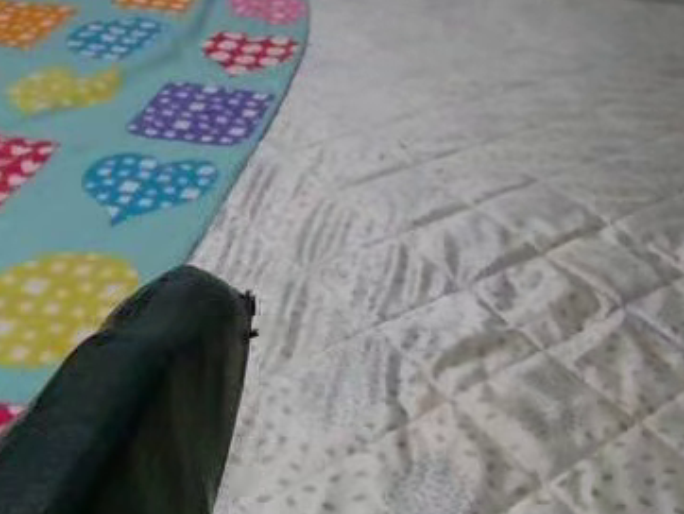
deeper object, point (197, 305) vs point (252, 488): Point (252, 488).
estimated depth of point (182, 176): 78.4 centimeters.
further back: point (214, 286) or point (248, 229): Point (248, 229).
